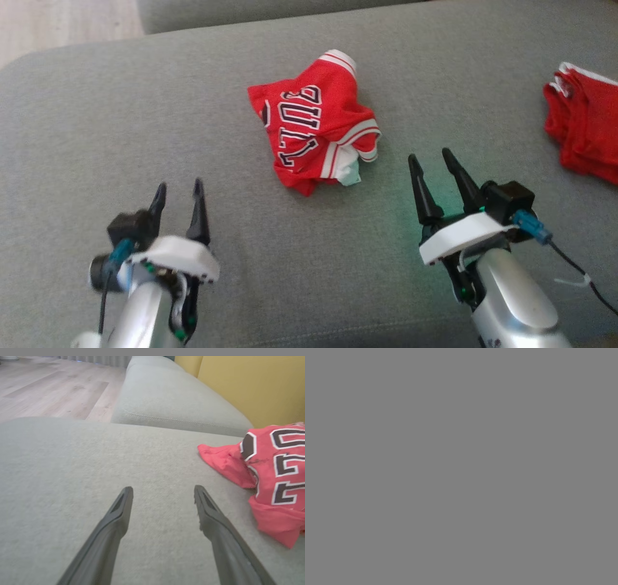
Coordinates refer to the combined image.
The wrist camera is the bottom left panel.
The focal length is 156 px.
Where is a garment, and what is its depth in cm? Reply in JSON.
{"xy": [292, 480], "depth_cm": 14.5}
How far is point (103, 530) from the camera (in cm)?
7.1
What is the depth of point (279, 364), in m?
0.567
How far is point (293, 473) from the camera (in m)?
0.145
